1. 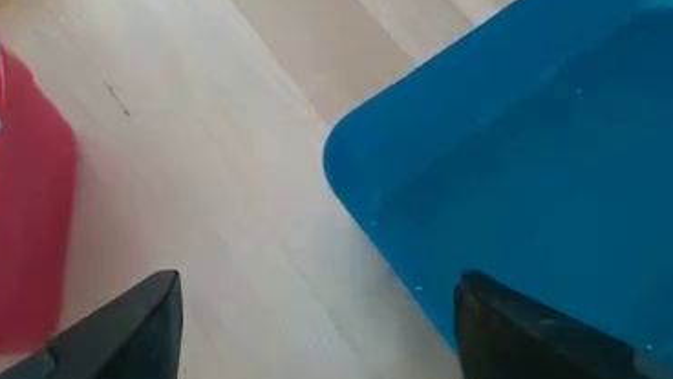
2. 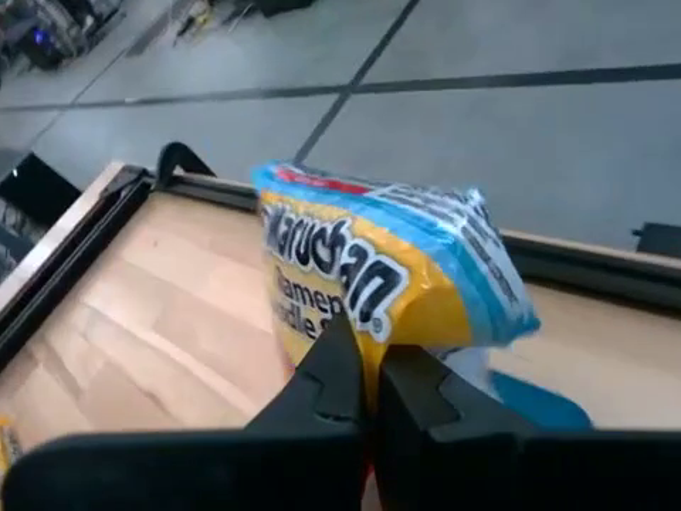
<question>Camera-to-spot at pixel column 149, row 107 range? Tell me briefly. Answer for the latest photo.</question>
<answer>Somewhere near 317.5 cm.</answer>
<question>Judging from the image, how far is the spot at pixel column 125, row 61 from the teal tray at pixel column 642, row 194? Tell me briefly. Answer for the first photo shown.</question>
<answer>23.8 cm</answer>
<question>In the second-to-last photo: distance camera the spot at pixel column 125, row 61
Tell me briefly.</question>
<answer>Roughly 28.9 cm.</answer>
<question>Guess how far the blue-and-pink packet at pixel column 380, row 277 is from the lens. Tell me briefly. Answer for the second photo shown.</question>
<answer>Roughly 9.6 cm from the viewpoint.</answer>
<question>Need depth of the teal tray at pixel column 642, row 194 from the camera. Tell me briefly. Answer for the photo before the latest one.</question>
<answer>Roughly 24.3 cm.</answer>
